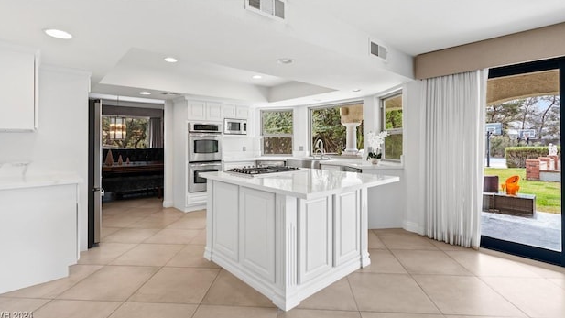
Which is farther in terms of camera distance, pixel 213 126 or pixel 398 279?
pixel 213 126

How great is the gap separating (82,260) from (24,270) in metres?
0.58

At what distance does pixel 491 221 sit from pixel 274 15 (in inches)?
133

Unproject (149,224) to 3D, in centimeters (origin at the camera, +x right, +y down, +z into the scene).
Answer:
(-200, 99, 437)

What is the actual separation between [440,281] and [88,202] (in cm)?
377

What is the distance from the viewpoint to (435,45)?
133 inches

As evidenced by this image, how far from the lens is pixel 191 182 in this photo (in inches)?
208

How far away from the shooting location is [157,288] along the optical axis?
7.94ft

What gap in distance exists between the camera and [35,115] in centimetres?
264

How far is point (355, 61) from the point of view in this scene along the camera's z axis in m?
3.03

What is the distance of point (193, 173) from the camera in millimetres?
5307

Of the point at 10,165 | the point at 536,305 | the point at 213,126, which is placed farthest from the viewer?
the point at 213,126

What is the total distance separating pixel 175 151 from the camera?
5.57 meters

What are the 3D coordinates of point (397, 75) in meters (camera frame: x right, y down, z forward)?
(1.43, -1.04, 3.60)

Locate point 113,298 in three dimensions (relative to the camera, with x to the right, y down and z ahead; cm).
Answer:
(-132, 108, 225)

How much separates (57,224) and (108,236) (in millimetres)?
1305

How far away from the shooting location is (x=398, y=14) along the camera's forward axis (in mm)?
2608

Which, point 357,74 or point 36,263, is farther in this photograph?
point 357,74

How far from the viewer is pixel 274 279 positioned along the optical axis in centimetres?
225

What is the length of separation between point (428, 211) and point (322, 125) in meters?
2.90

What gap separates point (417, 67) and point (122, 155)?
642 cm

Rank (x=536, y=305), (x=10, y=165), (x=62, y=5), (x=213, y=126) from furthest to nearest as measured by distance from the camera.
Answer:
(x=213, y=126), (x=10, y=165), (x=536, y=305), (x=62, y=5)

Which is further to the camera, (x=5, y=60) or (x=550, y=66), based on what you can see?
(x=550, y=66)
